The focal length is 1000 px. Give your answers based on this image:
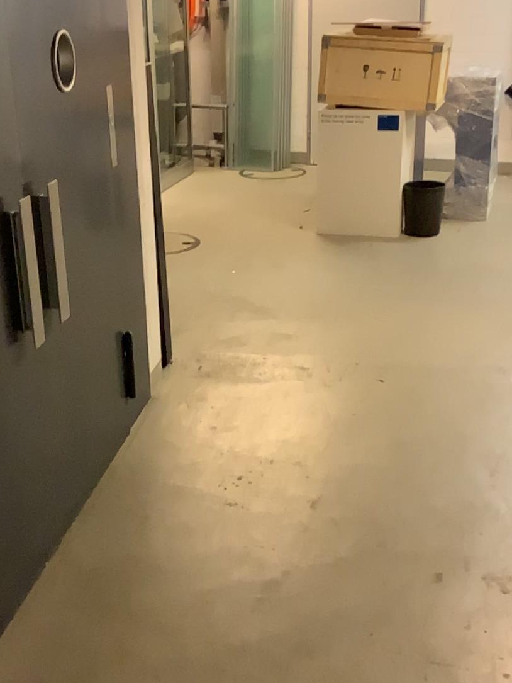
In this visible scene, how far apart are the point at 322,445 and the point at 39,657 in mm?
1615

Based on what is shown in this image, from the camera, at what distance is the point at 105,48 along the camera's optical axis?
3830mm

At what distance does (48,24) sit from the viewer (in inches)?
126

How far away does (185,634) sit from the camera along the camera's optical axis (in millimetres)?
2940

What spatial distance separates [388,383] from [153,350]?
112 centimetres

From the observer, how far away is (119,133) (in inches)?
158

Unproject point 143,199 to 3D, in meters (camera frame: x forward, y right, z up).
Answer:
(4.27, -0.48, 0.60)

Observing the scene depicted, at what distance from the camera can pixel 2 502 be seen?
294 centimetres

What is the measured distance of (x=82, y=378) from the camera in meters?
3.69

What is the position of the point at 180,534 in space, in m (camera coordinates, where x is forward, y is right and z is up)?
(3.47, -0.26, -0.67)

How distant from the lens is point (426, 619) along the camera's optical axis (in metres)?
2.98

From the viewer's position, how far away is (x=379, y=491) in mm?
3718

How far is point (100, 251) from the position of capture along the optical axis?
389 centimetres

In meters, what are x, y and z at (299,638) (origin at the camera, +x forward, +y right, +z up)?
(2.91, 0.13, -0.87)
